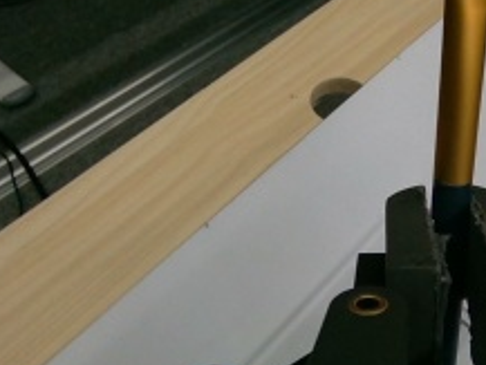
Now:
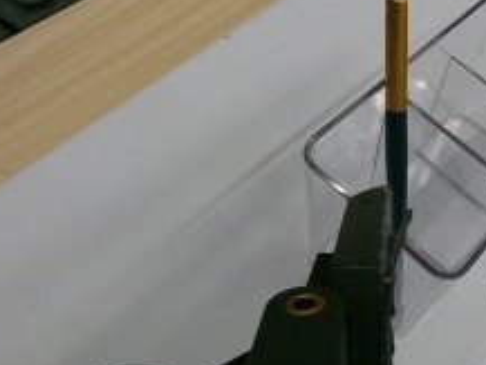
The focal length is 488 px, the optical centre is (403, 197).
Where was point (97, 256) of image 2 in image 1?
out of view
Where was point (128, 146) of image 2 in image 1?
[112, 361]
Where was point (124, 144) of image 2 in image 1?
[107, 359]
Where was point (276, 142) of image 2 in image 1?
[259, 340]
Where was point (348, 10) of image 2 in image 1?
[324, 183]
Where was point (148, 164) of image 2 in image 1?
out of view
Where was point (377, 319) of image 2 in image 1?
on the gripper
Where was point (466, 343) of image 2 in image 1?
out of view
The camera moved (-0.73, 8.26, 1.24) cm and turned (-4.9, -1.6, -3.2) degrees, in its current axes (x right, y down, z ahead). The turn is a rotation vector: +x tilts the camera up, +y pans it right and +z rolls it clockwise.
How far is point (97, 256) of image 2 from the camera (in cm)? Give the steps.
Same point in image 1: out of view, so can't triangulate
Depth by eye ≈ 22.6 cm
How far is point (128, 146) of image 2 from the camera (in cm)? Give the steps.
Same point in image 1: (112, 361)
Lens distortion: small
Without the rotation = (112, 361) rotated by (4.9, 1.6, 3.2) degrees = (129, 298)
Parallax in y = 298 − 146 = 152 px
Pixels from centre = 298 − 197 = 101 px
Depth = (focal length × move down − pixels from centre × move ahead) ÷ parallax = (488 × 8.26 − 101 × 1.24) ÷ 152 = (4030.88 − 125.24) ÷ 152 = 3905.64 ÷ 152 = 25.7 cm
